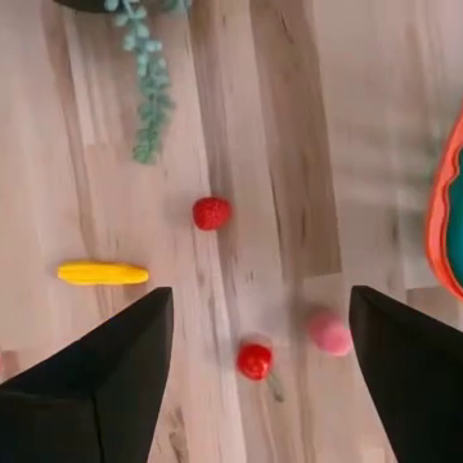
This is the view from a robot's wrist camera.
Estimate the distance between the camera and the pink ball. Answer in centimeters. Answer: 28.1 cm
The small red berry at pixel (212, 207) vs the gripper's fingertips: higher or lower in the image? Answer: higher
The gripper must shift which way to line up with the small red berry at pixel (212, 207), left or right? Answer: left
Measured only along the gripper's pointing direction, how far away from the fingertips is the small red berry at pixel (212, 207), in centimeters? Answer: 17.7 cm
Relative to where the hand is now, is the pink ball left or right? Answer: right
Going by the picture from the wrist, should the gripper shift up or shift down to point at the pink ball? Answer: down
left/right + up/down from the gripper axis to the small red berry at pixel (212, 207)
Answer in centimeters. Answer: left by 2.2 cm / down by 2.9 cm
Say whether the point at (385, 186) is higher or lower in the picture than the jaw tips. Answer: higher
